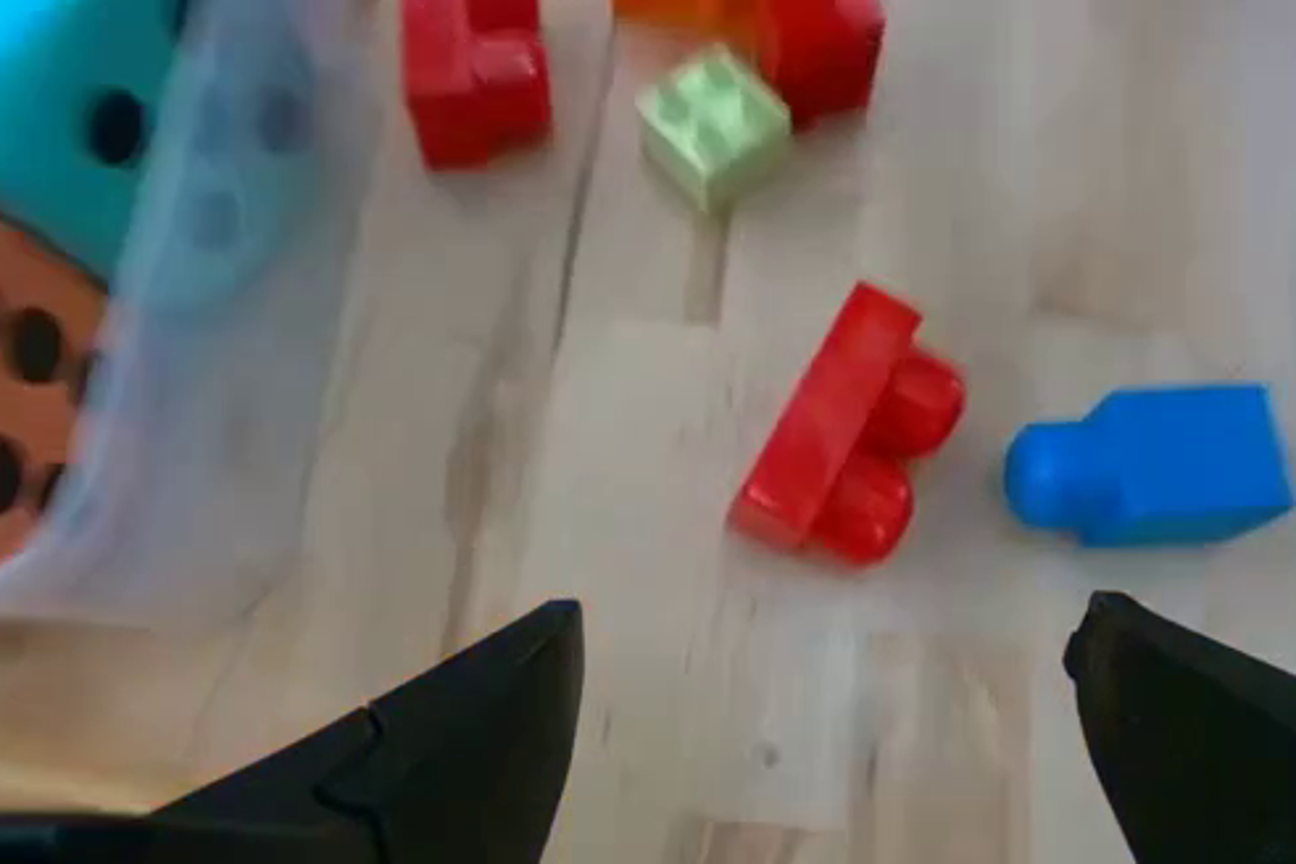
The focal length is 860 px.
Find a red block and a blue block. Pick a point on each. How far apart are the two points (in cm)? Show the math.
Red block: at (841, 433), depth ~ 19.7 cm
Blue block: at (1157, 470), depth ~ 19.5 cm
Offset in the image plane ~ 7.3 cm
Depth offset = 19.7 - 19.5 = 0.2 cm
Straight-line distance = sqrt(offset in the image plane**2 + depth offset**2) = sqrt(7.3**2 + 0.2**2) = 7.3 cm
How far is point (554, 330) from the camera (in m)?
0.239
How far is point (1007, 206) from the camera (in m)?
0.253
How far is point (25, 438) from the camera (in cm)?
18.2
